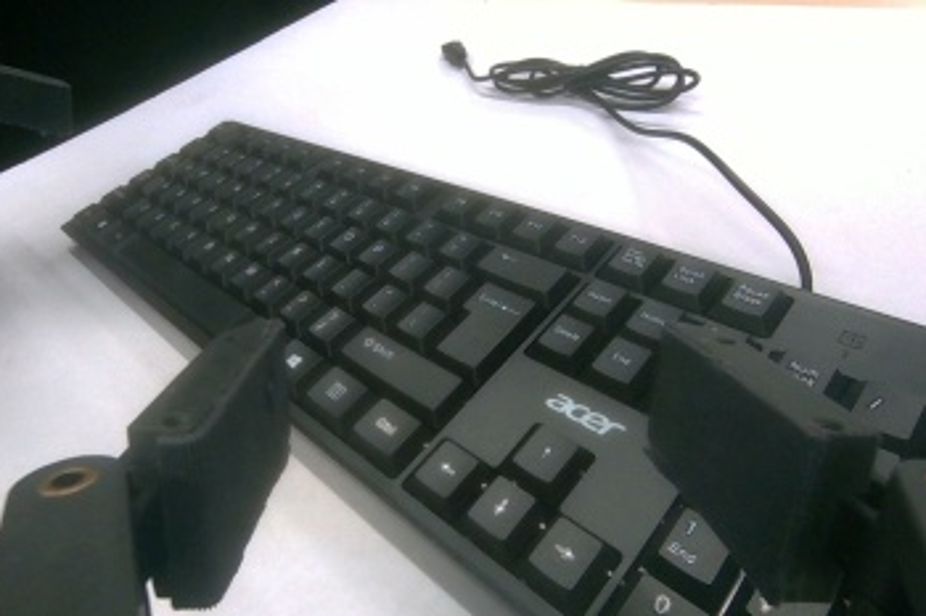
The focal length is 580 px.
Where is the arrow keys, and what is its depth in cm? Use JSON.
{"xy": [506, 487], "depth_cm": 15.1}
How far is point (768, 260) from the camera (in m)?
0.212
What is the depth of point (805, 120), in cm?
26.9
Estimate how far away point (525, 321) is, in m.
0.190
